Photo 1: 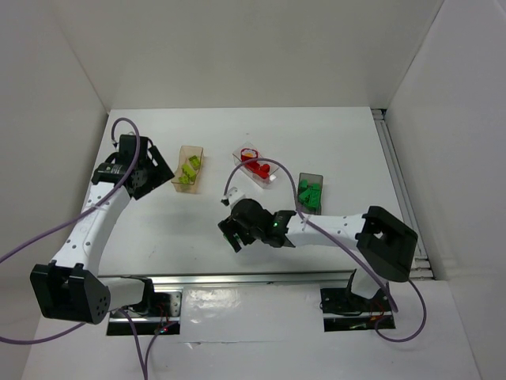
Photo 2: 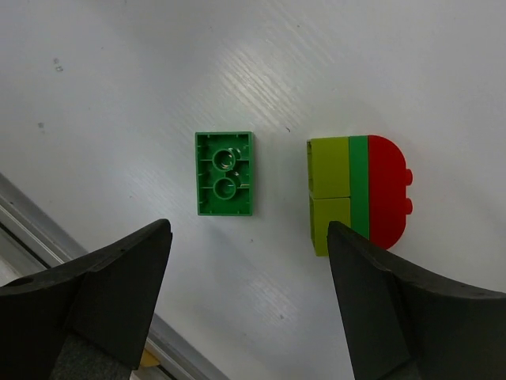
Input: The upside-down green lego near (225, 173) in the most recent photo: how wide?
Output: about 3.2 cm
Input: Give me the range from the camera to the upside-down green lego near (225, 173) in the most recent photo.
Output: about 17.6 cm
